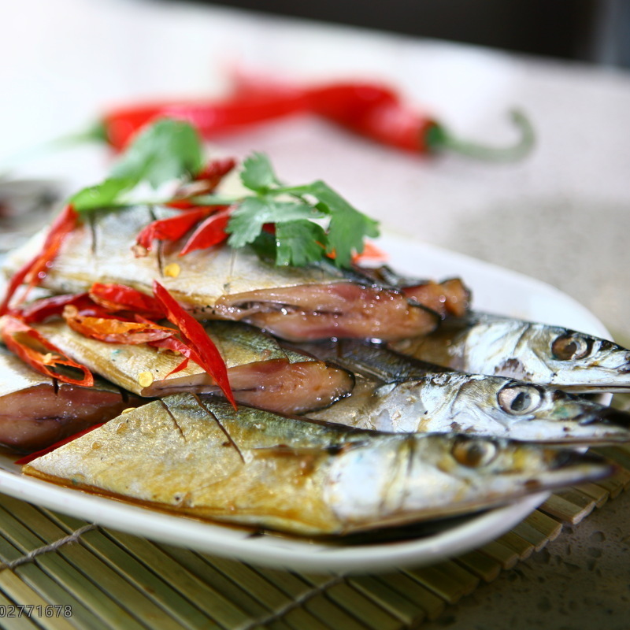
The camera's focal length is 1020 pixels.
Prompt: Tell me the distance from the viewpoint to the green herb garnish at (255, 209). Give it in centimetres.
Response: ~29.0 centimetres

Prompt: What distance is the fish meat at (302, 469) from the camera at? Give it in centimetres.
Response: ~24.1 centimetres

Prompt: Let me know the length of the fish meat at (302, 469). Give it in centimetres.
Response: ~13.5 centimetres

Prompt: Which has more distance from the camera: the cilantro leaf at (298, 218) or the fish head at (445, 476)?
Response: The cilantro leaf

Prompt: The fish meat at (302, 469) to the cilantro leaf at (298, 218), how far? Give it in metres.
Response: ~0.075 metres

